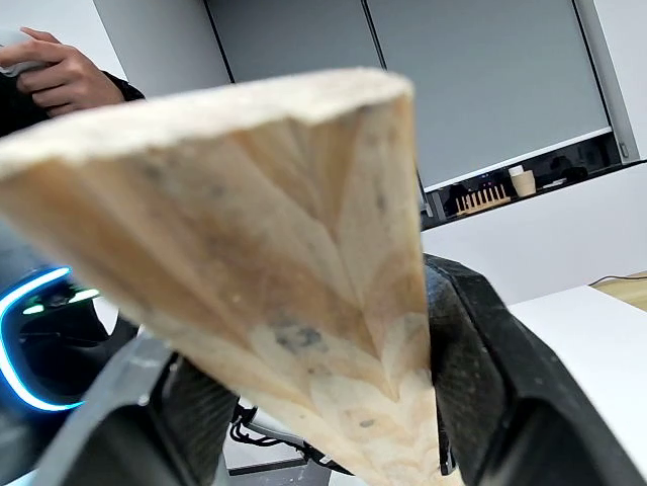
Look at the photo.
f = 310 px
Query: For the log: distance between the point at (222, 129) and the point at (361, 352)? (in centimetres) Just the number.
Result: 5
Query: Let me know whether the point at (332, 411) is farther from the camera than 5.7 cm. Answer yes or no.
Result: yes
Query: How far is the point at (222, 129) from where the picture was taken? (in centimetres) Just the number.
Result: 4
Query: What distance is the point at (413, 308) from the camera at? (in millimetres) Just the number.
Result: 62
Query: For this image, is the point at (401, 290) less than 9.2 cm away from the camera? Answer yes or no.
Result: yes
